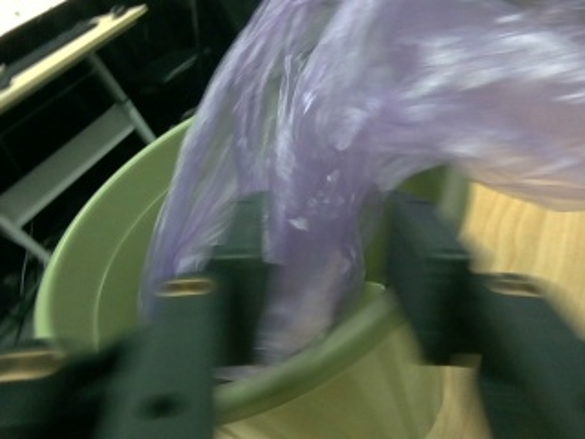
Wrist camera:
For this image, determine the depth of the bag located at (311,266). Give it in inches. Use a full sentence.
The bag located at (311,266) lies at roughly 4.0 in from the camera.
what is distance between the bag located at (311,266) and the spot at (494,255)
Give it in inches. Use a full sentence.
From the bag located at (311,266) to the spot at (494,255) it is 11.8 in.
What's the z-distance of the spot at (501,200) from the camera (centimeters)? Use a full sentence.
The spot at (501,200) is at a depth of 38.3 cm.
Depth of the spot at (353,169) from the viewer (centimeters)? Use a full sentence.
The estimated depth of the spot at (353,169) from the camera is 11.2 cm.
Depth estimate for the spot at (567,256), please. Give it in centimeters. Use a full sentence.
Looking through the camera, the spot at (567,256) is about 31.9 cm away.
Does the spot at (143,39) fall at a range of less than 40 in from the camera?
no
